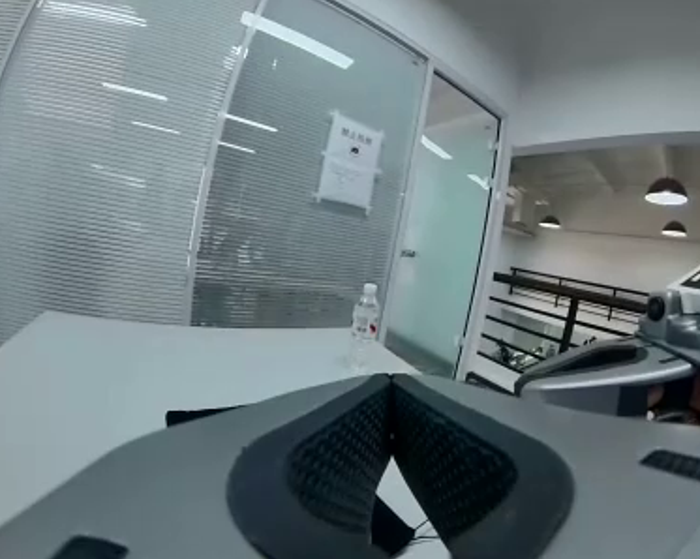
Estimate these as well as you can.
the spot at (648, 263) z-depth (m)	2.47
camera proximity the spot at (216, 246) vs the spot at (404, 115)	spot at (216, 246)
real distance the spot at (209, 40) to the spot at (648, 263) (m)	4.83
